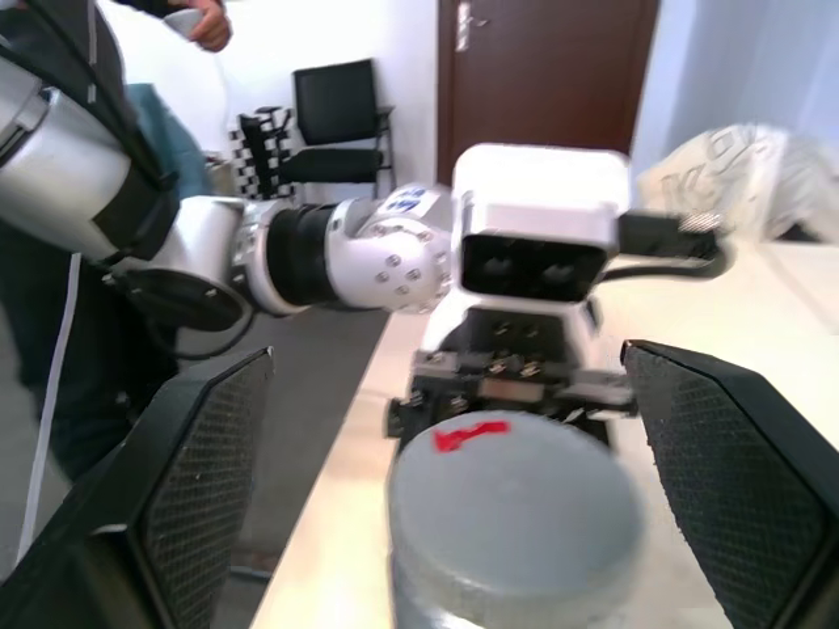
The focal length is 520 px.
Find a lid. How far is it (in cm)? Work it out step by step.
Pixel: (511, 513)
Opposite edges: (388, 520), (643, 520)
Size in the image = 643 - 388 = 255 px
Actual size ~ 5.0 cm
Distance from the camera = focal length * actual size / size in the image = 520 * 5.0 / 255 = 10.2 cm
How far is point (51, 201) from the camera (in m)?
0.23
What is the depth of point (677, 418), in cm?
8.4
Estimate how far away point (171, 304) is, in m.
0.28
